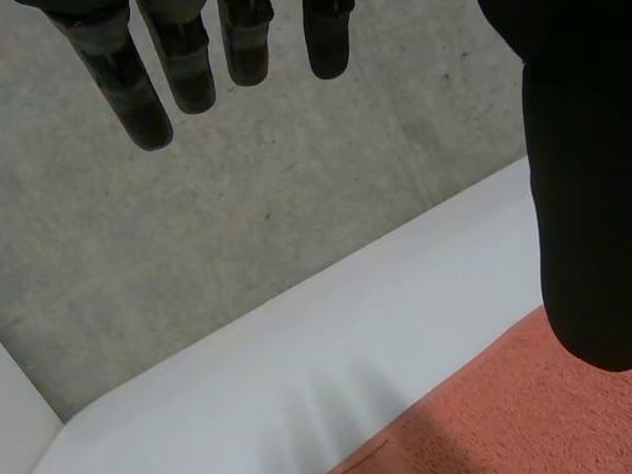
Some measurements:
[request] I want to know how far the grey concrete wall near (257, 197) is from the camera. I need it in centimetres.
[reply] 64.8 cm
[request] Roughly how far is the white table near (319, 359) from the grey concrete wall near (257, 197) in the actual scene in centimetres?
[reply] 29.6 cm
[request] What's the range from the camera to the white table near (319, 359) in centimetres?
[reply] 40.8 cm
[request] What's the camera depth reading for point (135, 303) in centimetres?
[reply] 63.6 cm
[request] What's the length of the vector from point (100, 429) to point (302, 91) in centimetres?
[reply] 46.4 cm
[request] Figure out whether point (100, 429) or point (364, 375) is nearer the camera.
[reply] point (364, 375)
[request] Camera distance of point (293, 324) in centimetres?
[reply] 52.3 cm
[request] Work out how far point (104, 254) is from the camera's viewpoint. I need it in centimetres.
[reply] 62.3 cm
